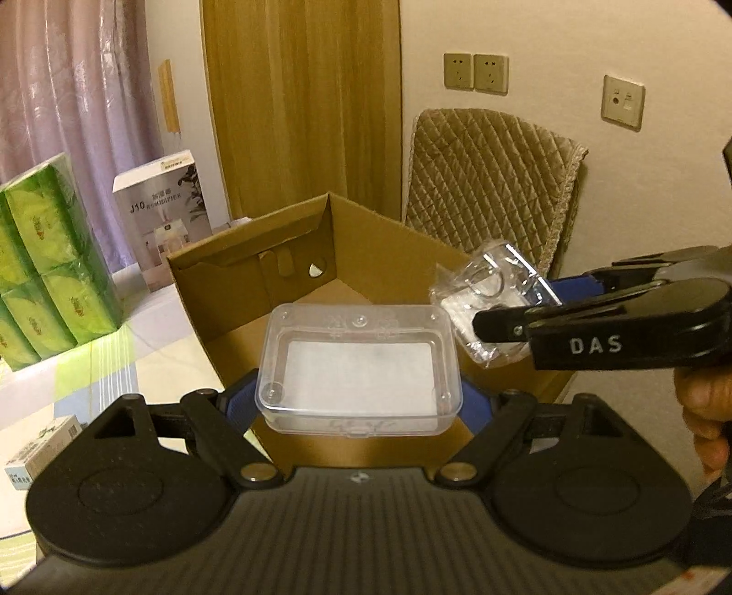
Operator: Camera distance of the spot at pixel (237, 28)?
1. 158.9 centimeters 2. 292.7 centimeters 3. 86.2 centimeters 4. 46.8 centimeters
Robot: 4. 46.8 centimeters
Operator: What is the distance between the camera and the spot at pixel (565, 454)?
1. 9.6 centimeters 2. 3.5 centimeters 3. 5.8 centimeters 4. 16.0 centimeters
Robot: 3. 5.8 centimeters
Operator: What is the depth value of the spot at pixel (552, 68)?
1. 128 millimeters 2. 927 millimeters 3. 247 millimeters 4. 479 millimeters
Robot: 4. 479 millimeters
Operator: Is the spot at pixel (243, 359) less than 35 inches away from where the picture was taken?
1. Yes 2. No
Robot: 1. Yes
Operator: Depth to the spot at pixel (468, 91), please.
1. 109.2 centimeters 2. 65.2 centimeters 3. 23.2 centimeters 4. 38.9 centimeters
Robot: 2. 65.2 centimeters
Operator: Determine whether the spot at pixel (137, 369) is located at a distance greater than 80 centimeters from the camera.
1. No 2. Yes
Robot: 1. No
